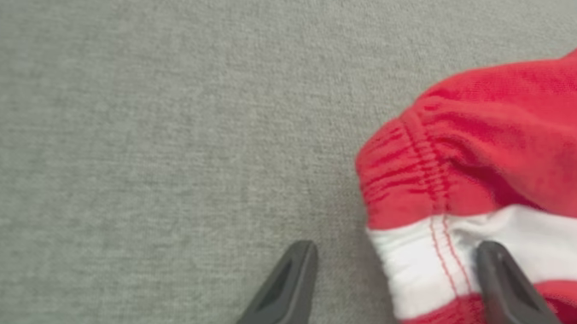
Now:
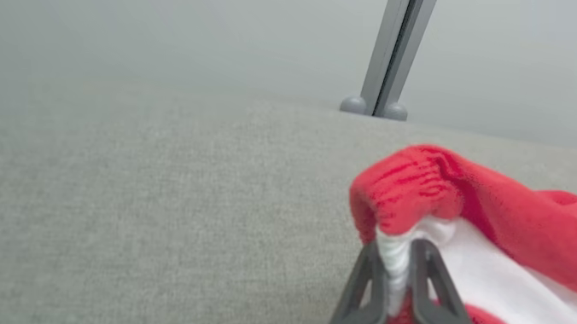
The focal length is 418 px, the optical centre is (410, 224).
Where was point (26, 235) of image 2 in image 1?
[46, 17]
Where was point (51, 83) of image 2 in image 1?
out of view
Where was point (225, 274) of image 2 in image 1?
[281, 85]
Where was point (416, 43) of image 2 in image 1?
out of view
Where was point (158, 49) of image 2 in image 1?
out of view
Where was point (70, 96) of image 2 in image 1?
out of view
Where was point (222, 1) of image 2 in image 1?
out of view
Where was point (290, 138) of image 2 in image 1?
out of view
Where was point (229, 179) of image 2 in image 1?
out of view
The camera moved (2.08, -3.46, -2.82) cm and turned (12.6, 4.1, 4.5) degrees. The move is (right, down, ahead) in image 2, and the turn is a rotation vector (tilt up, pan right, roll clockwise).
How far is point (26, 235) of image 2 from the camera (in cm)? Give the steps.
Same point in image 1: (46, 17)
Lens distortion: too large to triangulate
Estimated depth ≈ 16.5 cm
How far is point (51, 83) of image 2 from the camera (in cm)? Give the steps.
Same point in image 1: out of view, so can't triangulate
Estimated depth ≈ 25.4 cm
